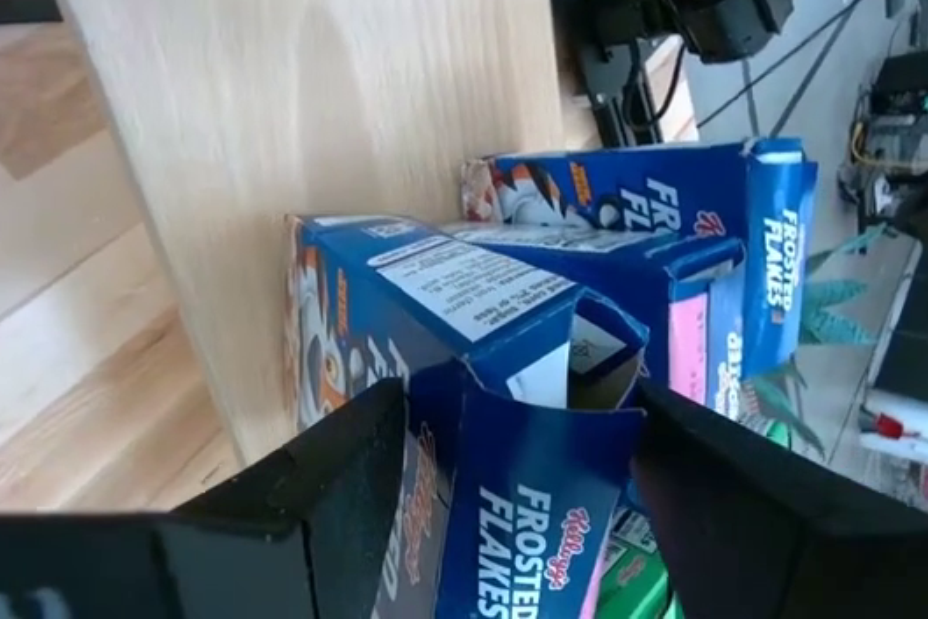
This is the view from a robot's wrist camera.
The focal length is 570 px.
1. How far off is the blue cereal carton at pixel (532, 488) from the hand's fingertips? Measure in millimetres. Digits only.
24
